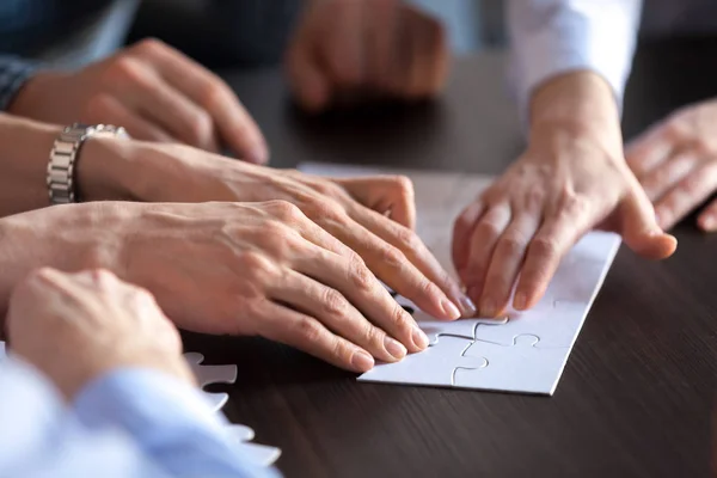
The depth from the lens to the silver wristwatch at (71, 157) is 89 centimeters.
